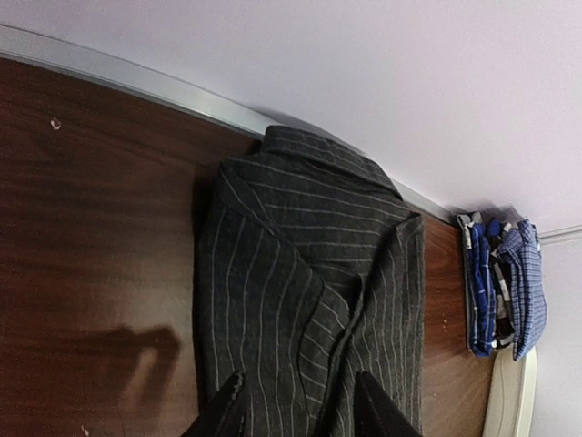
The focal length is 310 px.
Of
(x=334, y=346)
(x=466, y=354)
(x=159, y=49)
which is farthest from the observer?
(x=466, y=354)

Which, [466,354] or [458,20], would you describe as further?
[466,354]

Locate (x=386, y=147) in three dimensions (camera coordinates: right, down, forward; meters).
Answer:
(0.086, -0.080, 0.288)

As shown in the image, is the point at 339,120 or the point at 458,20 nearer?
the point at 458,20

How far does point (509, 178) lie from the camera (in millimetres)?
344

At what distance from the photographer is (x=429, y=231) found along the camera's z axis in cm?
37.8

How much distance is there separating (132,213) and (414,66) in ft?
0.65

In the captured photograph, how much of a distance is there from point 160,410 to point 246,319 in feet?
0.24

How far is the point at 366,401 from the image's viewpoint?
2.92 inches

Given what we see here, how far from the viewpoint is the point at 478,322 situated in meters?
0.41

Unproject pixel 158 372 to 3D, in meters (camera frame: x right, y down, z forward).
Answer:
(-0.074, 0.077, 0.139)

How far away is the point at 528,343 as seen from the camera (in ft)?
1.18

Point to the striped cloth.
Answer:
(309, 264)

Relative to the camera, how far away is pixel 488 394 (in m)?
0.50

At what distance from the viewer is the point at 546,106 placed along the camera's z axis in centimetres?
19.5

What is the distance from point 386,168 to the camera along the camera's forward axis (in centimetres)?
33.6

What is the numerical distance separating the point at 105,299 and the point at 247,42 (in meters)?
0.17

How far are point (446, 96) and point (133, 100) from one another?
223 mm
